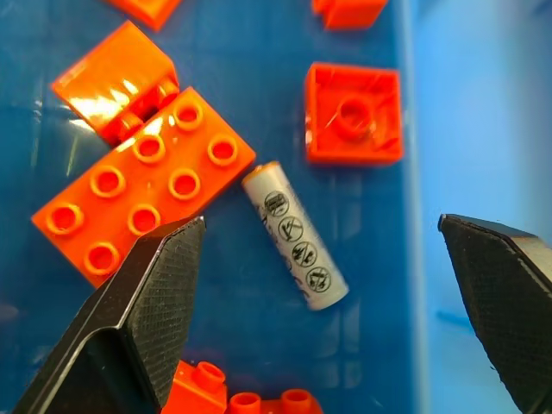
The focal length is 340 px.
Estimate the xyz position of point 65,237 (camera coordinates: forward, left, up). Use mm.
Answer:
(102, 62, -9)

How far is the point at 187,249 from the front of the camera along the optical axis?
8.8cm

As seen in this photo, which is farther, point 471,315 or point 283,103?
point 283,103

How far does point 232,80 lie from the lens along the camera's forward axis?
133mm

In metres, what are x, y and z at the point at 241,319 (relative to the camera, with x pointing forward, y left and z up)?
(0.124, 0.011, -0.041)

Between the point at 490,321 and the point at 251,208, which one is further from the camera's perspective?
the point at 251,208

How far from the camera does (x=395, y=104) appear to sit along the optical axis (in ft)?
0.407

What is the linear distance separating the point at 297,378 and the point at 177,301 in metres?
0.069

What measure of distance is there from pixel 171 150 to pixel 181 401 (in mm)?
79

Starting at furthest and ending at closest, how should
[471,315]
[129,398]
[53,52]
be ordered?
[53,52] > [471,315] > [129,398]

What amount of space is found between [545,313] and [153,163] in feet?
0.350

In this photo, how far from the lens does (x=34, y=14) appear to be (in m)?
0.126

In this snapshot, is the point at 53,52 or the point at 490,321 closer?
the point at 490,321

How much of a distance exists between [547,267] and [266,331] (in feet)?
0.289

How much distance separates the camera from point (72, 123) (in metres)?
0.124

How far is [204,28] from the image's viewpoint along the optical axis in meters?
0.135

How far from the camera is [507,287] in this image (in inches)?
2.81

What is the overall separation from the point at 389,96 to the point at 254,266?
0.081m

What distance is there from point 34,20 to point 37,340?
11.6cm

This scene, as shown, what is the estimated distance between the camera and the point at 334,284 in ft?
0.400

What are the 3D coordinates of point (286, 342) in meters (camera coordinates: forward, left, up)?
(0.125, -0.006, -0.050)

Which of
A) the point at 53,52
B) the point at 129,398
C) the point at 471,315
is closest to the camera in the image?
the point at 129,398

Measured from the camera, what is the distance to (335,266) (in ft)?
0.413
